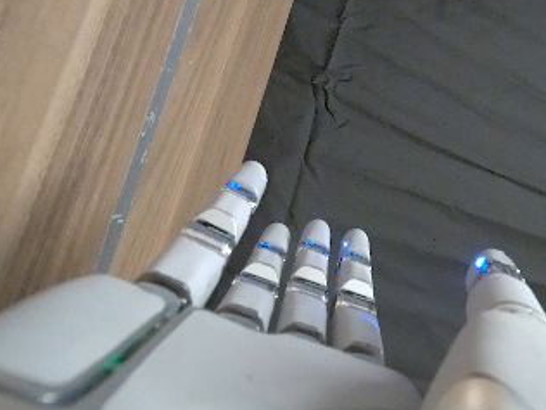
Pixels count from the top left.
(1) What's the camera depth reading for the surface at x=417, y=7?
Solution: 68.6 centimetres
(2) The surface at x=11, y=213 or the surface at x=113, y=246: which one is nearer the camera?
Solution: The surface at x=11, y=213
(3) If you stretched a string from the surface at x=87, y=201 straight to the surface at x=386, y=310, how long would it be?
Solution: 49.9 centimetres
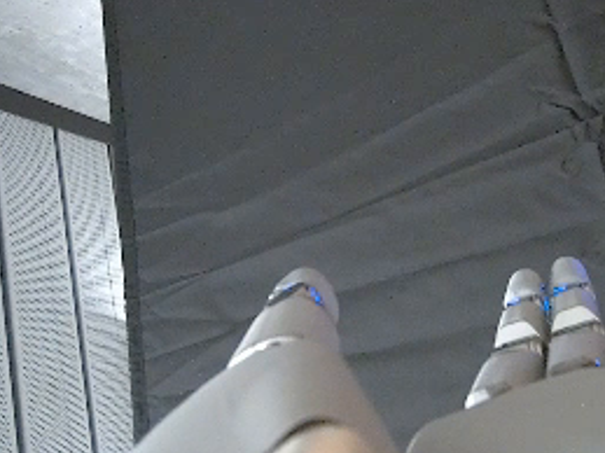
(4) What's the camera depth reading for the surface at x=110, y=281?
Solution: 187.9 centimetres
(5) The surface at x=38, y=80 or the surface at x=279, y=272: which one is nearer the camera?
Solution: The surface at x=279, y=272
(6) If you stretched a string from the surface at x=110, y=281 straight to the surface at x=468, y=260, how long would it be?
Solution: 147.8 centimetres
